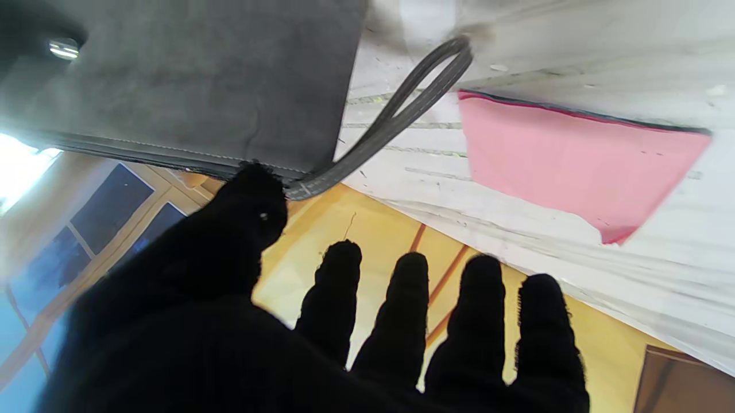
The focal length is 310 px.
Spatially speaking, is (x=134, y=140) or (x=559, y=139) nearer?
(x=134, y=140)

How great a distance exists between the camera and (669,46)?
0.500 feet

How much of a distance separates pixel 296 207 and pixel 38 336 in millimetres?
651

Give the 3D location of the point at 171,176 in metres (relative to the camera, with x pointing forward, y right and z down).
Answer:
(0.843, -0.523, -0.090)

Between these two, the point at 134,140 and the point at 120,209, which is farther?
the point at 120,209

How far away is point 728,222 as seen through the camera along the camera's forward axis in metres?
0.215

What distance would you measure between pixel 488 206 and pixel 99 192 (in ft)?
3.389

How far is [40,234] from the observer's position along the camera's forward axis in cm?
85.7

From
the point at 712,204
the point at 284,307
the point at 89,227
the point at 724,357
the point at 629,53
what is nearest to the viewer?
the point at 629,53

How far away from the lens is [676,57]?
0.155 metres

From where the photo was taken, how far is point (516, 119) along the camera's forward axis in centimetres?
24.6

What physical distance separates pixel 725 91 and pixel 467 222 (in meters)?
0.332

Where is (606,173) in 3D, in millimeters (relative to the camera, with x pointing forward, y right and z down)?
(242, 187, -28)

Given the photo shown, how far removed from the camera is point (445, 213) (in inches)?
19.29

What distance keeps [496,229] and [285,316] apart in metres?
0.396

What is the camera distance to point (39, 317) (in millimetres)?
718

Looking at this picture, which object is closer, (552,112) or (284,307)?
(552,112)

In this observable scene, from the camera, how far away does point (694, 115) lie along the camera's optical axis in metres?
0.172

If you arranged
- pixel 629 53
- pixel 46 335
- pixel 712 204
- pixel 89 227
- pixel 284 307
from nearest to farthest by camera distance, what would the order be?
pixel 629 53
pixel 712 204
pixel 284 307
pixel 46 335
pixel 89 227

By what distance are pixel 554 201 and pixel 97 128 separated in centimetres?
37.2

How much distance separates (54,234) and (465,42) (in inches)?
44.42

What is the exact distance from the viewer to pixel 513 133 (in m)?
0.260

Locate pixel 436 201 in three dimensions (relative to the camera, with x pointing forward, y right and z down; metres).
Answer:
(0.472, 0.107, -0.013)
